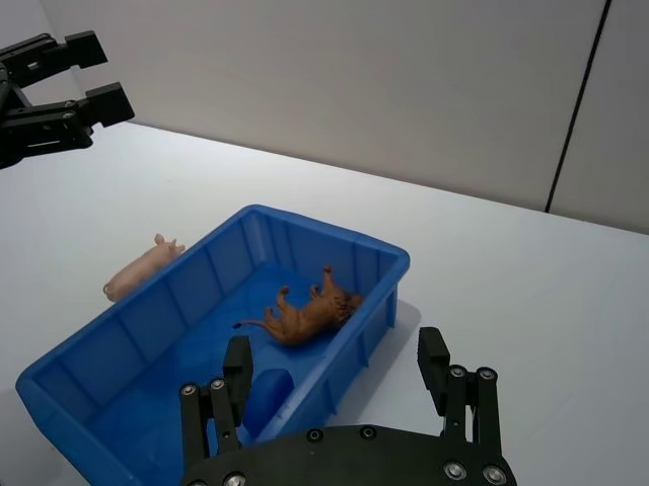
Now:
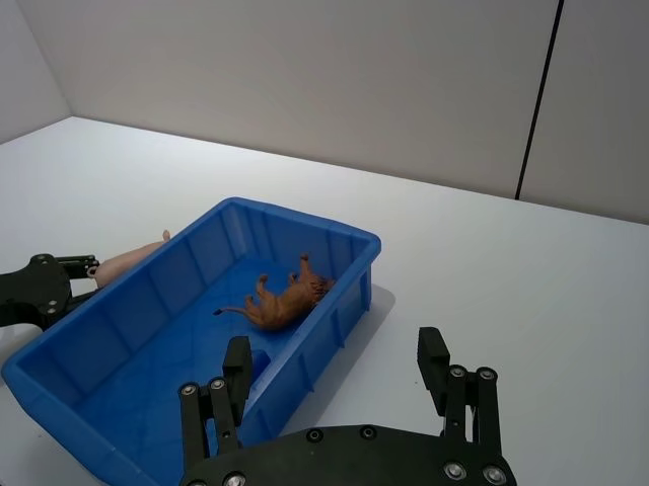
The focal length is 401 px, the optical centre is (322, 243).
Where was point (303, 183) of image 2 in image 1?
[323, 190]
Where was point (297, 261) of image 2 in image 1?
[320, 273]
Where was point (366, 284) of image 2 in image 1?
[392, 300]
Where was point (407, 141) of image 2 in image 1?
[432, 148]
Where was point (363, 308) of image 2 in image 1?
[388, 324]
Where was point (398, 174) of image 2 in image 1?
[421, 182]
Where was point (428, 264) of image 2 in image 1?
[455, 279]
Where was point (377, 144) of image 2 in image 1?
[401, 151]
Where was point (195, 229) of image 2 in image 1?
[215, 237]
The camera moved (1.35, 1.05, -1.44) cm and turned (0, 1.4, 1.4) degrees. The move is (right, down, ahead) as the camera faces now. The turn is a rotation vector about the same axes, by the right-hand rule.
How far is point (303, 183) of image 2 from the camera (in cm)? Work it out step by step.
Match in image 1: (323, 190)
Lens distortion: small
With the camera's turn undone = (323, 190) rotated by (0, -1.4, -1.4) degrees = (312, 190)
Parallax in x = 312 − 303 = 9 px, too small to triangulate
Estimated depth ≈ 56.5 cm
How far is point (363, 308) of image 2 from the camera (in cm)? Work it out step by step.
Match in image 1: (388, 324)
Lens distortion: small
With the camera's turn undone = (388, 324) rotated by (0, -1.4, -1.4) degrees = (380, 322)
Parallax in x = 380 − 363 = 17 px
Pixels from centre = 380 − 322 = 58 px
Depth = (focal length × move right − pixels from centre × move ahead) ÷ parallax = (401 × 1.35 − 58 × (-1.44)) ÷ 17 = (541.35 − (-83.52)) ÷ 17 = 624.87 ÷ 17 = 36.8 cm
